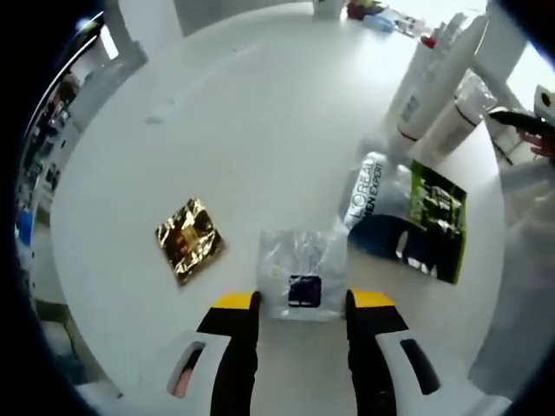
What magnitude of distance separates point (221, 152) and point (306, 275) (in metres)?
0.146

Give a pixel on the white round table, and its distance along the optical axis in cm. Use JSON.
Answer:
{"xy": [259, 130], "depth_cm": 18.2}

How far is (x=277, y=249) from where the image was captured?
0.421 feet

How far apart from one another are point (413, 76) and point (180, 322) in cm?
29.8

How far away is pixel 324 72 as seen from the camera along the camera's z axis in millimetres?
225

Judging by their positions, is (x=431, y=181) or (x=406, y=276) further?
(x=431, y=181)

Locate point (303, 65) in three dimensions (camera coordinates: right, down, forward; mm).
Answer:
(14, -246, 233)

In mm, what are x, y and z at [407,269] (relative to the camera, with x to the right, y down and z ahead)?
(99, 49, 137)

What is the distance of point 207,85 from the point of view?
0.221 m

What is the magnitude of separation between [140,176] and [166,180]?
5.7cm

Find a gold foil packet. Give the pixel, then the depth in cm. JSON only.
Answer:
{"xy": [189, 240], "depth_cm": 14.6}

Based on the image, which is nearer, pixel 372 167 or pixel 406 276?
pixel 406 276

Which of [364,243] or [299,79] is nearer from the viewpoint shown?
[364,243]

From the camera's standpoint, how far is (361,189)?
0.158 m

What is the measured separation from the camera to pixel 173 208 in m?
0.155

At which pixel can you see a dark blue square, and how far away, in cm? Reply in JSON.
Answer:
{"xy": [301, 277], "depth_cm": 11.9}

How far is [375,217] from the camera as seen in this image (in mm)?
148

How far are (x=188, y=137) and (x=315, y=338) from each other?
25.0 cm

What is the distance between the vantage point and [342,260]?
123 millimetres

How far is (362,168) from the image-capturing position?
16.5 centimetres
